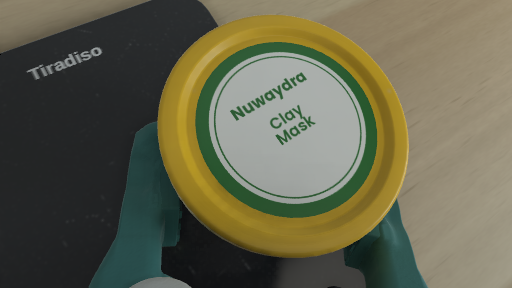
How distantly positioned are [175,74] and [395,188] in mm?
66

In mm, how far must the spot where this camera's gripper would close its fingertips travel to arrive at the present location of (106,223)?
82

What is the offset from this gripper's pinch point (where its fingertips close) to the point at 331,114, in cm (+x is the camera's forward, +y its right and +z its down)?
(-3.3, 1.8, -1.5)

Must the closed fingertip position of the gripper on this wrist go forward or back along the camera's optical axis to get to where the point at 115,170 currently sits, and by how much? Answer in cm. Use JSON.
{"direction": "forward", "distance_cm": 3.2}

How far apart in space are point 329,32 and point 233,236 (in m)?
0.066

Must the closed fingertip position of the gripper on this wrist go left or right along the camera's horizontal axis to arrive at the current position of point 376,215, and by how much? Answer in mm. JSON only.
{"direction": "right", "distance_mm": 28}

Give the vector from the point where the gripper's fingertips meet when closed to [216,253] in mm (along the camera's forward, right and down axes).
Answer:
(28, -22, 45)

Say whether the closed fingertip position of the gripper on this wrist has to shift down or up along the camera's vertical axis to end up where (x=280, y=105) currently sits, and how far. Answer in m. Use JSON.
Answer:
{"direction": "up", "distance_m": 0.018}

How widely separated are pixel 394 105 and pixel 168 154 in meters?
0.065

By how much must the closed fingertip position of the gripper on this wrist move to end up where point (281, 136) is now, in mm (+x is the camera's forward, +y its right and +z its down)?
(-38, 4, -9)

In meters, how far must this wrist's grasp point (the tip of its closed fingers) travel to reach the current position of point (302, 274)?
0.068

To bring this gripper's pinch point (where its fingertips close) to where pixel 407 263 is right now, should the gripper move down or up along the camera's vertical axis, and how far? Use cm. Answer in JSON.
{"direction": "down", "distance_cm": 2.5}

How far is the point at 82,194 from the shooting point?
14.9cm

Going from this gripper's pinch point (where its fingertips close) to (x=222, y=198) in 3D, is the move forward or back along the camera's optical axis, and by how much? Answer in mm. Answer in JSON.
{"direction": "back", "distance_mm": 45}

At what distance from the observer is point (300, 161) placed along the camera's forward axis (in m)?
0.084

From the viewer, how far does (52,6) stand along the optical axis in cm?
19.5

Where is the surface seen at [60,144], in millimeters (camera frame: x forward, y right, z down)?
(154, -95, 0)

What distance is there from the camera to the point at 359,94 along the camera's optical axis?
9.3cm

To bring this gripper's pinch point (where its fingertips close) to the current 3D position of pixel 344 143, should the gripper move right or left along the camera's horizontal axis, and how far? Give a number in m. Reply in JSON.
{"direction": "right", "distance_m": 0.021}

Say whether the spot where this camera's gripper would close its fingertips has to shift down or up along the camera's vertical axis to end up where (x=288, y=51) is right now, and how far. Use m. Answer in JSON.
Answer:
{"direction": "up", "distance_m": 0.034}
